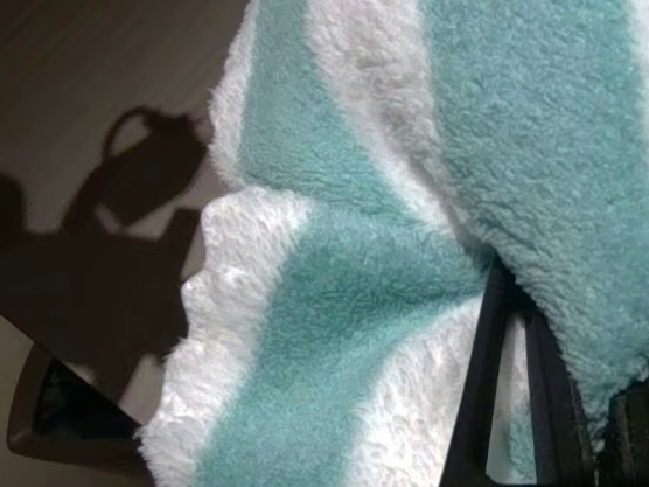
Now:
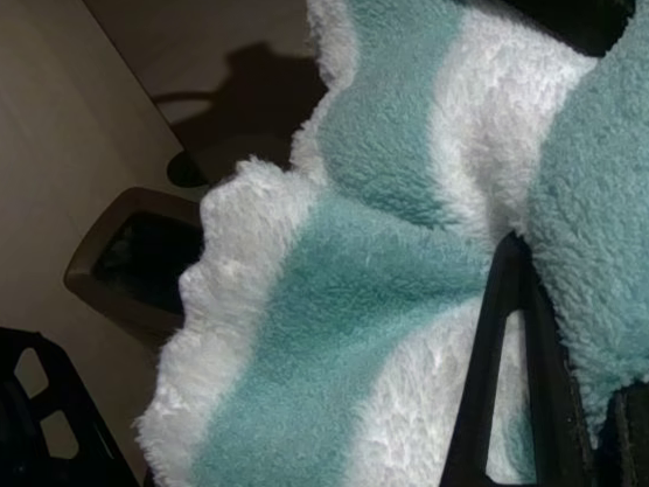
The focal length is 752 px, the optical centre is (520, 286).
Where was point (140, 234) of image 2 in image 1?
[64, 378]
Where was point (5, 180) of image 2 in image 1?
out of view
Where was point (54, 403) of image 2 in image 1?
out of view
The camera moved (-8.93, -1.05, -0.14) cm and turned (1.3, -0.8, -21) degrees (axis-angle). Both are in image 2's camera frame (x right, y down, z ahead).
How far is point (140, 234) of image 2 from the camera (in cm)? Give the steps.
Match in image 1: (64, 378)
Lens distortion: small
With the camera's turn undone = (64, 378) rotated by (-1.3, 0.8, 21) degrees = (72, 228)
Parallax in x = 72 - 140 = -68 px
Pixels from centre = 72 - 520 = -448 px
Depth = (focal length * move right - pixels from centre * move ahead) / parallax = (752 * (-8.93) - (-448) * (-0.14)) / (-68) = (-6715.36 - 62.72) / (-68) = -6778.08 / (-68) = 99.7 cm
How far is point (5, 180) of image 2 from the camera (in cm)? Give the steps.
Match in image 1: out of view, so can't triangulate
Estimated depth ~ 139.0 cm
